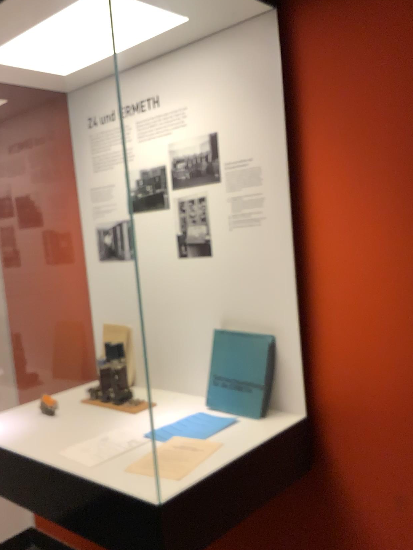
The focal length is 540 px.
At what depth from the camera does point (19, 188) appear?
216cm

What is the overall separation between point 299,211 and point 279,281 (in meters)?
0.20

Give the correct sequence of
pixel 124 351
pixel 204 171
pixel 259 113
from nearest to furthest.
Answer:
pixel 259 113 < pixel 204 171 < pixel 124 351

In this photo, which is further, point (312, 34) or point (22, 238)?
point (22, 238)

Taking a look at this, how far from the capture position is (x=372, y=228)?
4.38 ft

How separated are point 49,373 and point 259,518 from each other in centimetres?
115

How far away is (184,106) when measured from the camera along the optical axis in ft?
5.44

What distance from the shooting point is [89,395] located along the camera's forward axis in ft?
5.87

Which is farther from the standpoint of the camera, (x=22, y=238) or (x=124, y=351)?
(x=22, y=238)

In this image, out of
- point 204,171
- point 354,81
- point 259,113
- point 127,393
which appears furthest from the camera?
point 127,393

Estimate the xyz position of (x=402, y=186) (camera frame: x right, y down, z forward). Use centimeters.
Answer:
(46, -21, 128)

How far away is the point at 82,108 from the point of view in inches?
77.5

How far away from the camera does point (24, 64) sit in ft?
7.64

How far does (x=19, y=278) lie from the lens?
240 cm

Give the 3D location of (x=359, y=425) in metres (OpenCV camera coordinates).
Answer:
(0.40, 0.39, 1.41)

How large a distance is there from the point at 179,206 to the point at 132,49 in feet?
1.64

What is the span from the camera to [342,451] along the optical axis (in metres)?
1.45

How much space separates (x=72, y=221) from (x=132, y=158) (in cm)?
46

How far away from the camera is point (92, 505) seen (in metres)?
1.19

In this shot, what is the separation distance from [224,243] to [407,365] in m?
0.61

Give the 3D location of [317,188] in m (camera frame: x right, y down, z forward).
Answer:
(0.29, -0.22, 1.42)

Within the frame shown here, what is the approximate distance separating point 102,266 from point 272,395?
2.74ft

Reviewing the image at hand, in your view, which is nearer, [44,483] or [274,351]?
[44,483]
